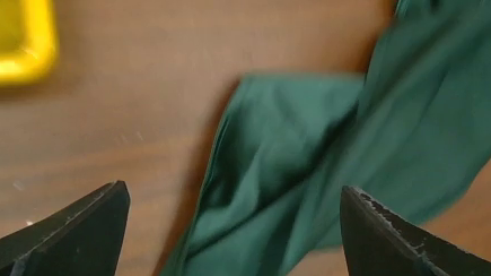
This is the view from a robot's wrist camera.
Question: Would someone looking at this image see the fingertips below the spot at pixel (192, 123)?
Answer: yes

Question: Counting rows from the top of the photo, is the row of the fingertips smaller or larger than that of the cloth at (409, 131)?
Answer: larger

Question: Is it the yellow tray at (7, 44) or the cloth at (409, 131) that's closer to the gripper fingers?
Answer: yellow tray

